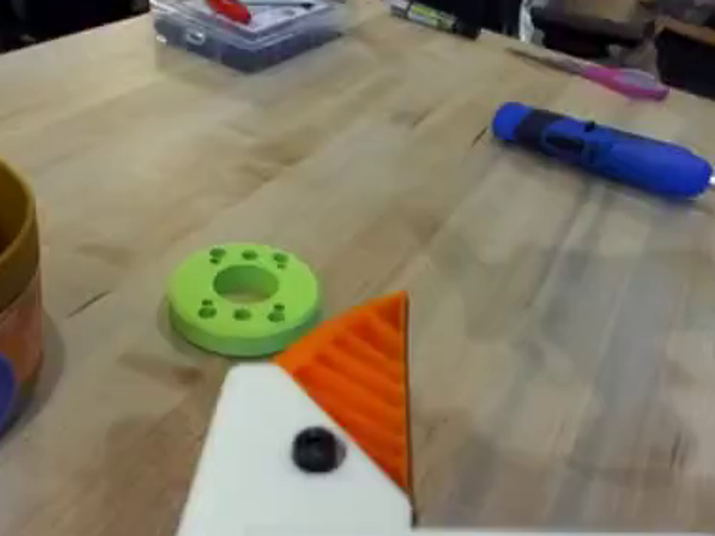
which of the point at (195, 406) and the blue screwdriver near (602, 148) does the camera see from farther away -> Between the point at (195, 406) and the blue screwdriver near (602, 148), the object deeper in the scene is the blue screwdriver near (602, 148).
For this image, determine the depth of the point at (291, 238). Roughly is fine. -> In camera coordinates, the point at (291, 238) has a depth of 49cm.
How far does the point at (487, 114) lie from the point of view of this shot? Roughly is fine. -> In this image, the depth of the point at (487, 114) is roughly 72cm.
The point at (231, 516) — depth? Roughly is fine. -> In this image, the depth of the point at (231, 516) is roughly 13cm.
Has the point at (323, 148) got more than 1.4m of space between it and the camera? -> No
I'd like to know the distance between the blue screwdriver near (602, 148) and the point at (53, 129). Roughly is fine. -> The segment joining the blue screwdriver near (602, 148) and the point at (53, 129) has a length of 47cm.
